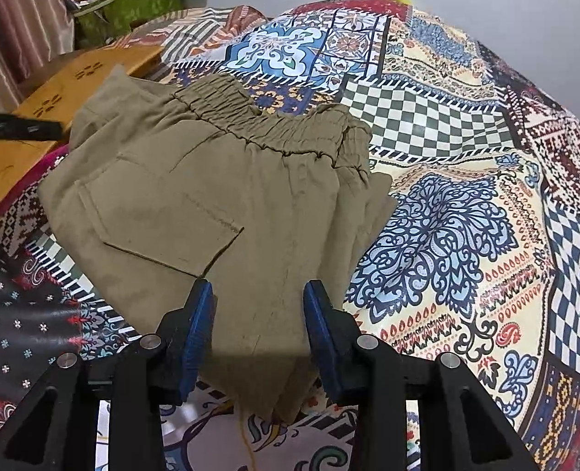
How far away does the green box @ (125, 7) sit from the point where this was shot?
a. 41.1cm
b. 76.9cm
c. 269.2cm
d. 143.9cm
b

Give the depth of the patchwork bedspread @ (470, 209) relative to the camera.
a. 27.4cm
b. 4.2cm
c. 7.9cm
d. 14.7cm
d

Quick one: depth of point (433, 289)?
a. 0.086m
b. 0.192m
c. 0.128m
c

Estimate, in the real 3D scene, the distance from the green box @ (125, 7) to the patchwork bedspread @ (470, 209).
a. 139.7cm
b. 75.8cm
a

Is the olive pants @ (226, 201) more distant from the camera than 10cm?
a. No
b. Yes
b

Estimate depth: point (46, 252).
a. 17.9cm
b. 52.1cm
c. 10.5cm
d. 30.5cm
a

